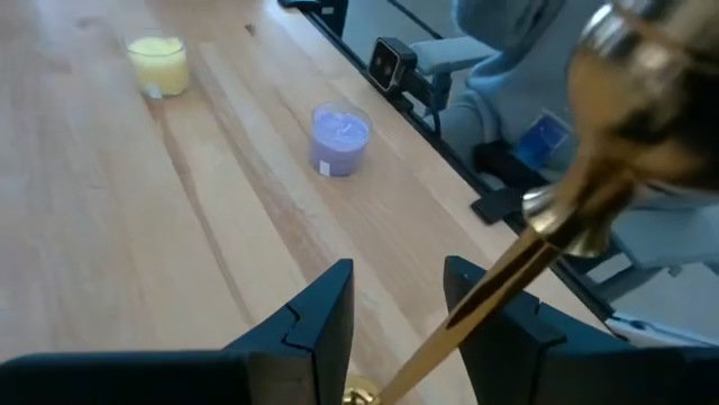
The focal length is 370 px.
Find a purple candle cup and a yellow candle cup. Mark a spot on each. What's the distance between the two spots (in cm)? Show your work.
Purple candle cup: pixel (340, 122), depth ≈ 31.1 cm
Yellow candle cup: pixel (155, 52), depth ≈ 31.7 cm
Gap in the image plane ≈ 17.5 cm
Depth gap = 31.7 - 31.1 = 0.6 cm
Straight-line distance = sqrt(gap in the image plane^2 + depth gap^2) = sqrt(17.5^2 + 0.6^2) = 17.5 cm
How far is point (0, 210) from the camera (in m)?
0.239
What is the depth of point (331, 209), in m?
0.296
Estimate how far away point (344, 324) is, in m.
0.085
